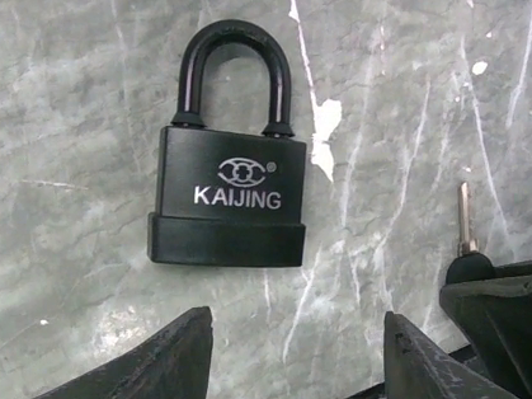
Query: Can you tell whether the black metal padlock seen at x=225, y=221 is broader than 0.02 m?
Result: yes
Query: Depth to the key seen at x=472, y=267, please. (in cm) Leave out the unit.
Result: 26.7
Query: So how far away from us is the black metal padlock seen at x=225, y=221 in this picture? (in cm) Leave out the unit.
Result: 19.3
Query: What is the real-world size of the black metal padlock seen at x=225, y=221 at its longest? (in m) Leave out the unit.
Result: 0.087
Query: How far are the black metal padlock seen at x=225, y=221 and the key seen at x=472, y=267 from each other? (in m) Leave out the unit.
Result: 0.132
